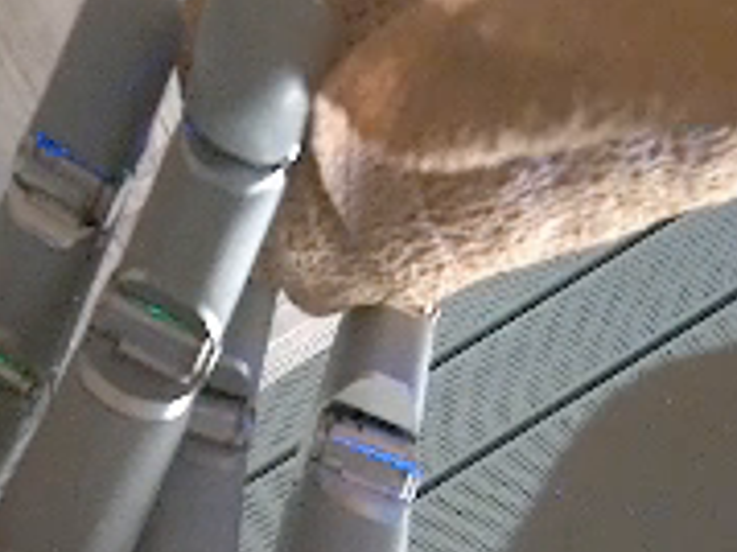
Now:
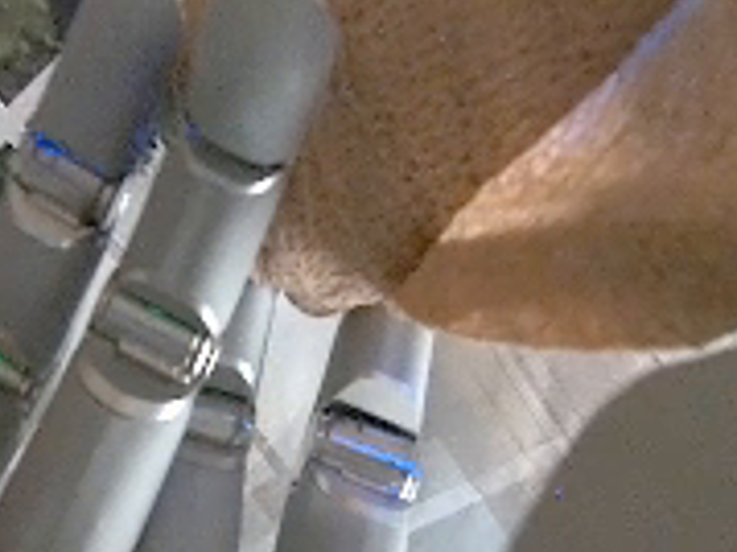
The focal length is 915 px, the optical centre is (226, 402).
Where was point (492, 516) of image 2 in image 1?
hidden
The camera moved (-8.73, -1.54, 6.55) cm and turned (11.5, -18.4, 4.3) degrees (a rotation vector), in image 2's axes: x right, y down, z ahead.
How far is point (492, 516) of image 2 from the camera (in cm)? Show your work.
Match in image 1: hidden, so can't triangulate
Estimated depth ~ 52.6 cm
